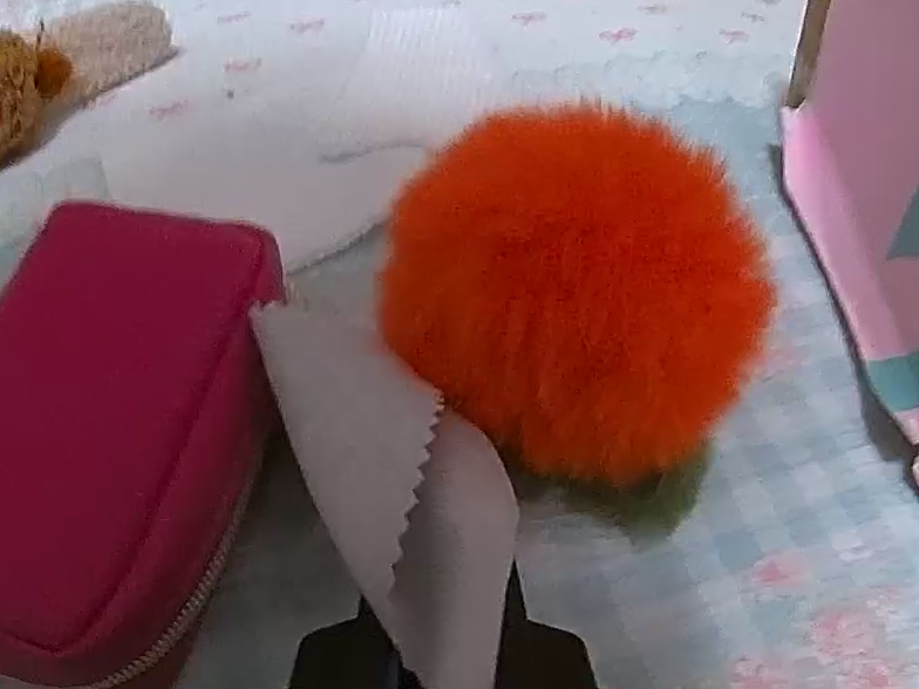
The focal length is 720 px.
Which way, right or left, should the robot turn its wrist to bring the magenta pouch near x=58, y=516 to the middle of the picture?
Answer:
Left
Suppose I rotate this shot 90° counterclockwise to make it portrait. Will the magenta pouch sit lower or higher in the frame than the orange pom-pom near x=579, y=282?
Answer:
Lower
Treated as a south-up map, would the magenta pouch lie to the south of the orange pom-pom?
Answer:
No
